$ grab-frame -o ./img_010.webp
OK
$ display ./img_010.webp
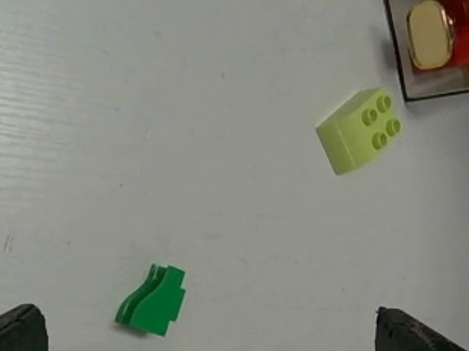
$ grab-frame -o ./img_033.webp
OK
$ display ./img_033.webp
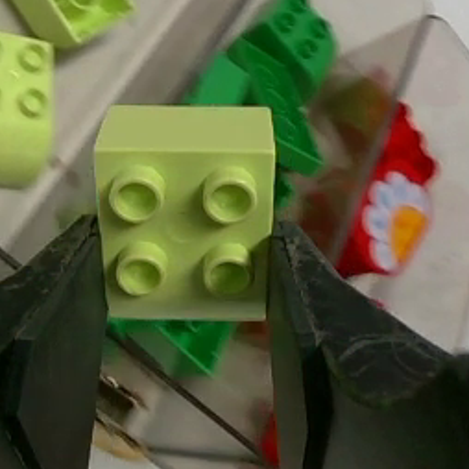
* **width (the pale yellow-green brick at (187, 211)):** 1.3 inches
